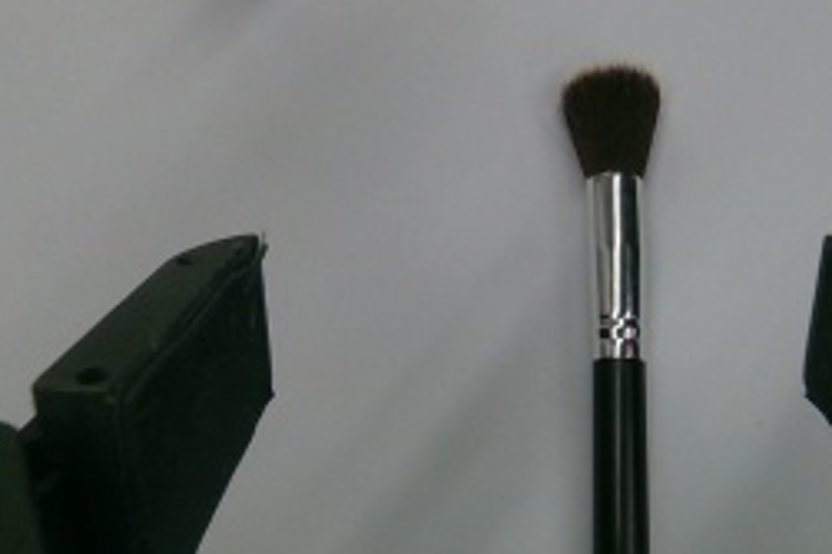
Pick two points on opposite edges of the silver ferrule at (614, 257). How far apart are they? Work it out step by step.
True size ≈ 4.4 cm
Endpoints: (614, 174), (614, 356)
Apparent size = 356 − 174 = 182 px
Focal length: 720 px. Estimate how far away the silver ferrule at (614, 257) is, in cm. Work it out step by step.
Distance from the camera = focal length × true size / apparent size = 720 × 4.4 / 182 = 17.4 cm
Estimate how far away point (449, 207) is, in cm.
19.0
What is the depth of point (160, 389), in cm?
7.0
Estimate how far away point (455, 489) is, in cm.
16.4
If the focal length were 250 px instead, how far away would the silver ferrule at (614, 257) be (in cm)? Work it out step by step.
Distance from the camera = focal length × true size / apparent size = 250 × 4.4 / 182 = 6.0 cm
